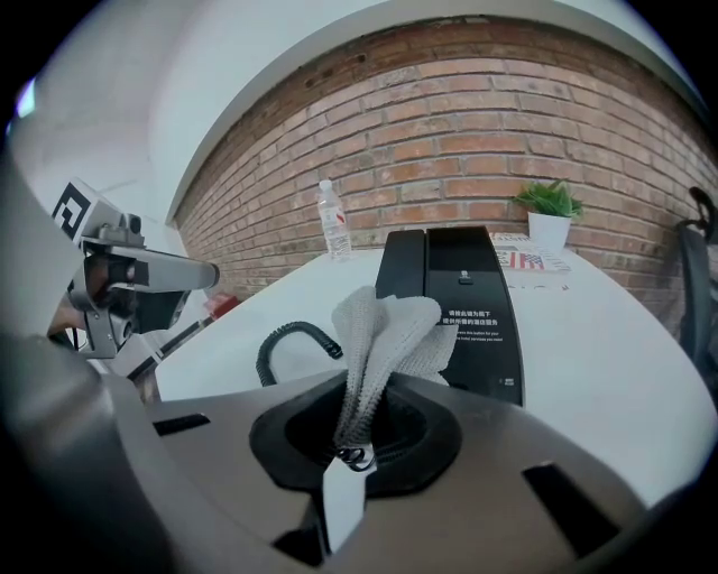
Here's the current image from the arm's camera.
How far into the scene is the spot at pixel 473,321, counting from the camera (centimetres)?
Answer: Close to 11.2 centimetres.
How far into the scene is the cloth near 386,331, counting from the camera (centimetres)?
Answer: Close to 10.9 centimetres.
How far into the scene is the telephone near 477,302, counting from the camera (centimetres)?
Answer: Close to 12.0 centimetres.
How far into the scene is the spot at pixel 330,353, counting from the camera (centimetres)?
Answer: Close to 17.5 centimetres.
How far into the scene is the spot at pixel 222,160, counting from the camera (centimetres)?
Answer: Close to 66.0 centimetres.
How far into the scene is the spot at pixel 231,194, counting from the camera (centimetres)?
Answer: Close to 74.3 centimetres.
